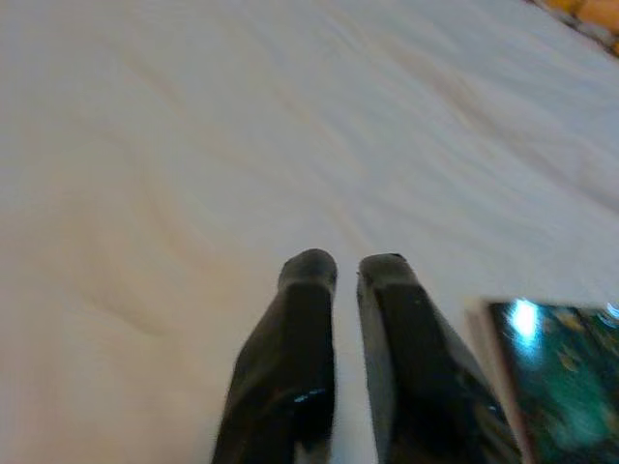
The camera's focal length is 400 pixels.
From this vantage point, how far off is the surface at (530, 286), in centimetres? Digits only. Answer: 20.1
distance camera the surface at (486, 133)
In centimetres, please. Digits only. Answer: 28.2
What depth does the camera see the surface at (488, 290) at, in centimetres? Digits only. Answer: 19.8
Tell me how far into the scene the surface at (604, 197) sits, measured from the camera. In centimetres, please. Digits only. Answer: 25.3
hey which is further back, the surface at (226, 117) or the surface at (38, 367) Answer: surface at (226, 117)
